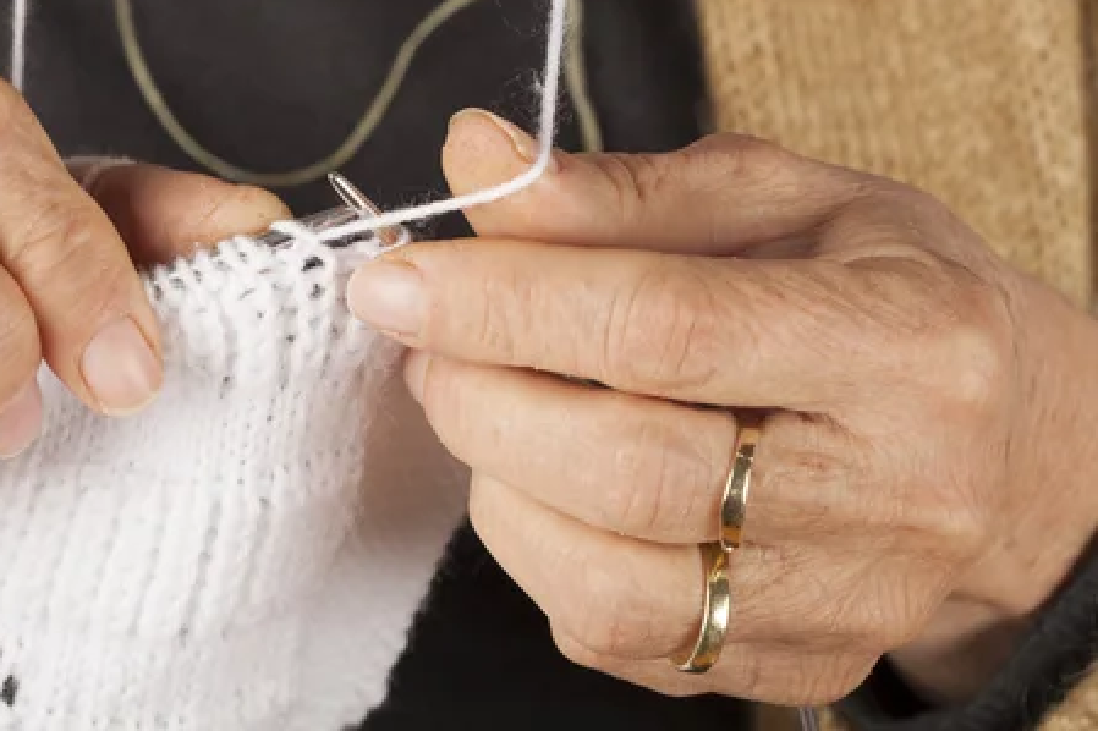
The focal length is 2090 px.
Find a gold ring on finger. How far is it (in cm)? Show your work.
Pixel: (710, 612)
Edge pixels: (700, 671), (720, 546)
Span in the image = √((720 - 700)² + (671 - 546)²) = 127 px
Real span ≈ 1.8 cm
Distance = focal length × real span / span in the image = 2090 × 1.8 / 127 = 29.6 cm
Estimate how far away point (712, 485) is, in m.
0.287
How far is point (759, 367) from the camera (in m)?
0.281
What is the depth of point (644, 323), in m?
0.280
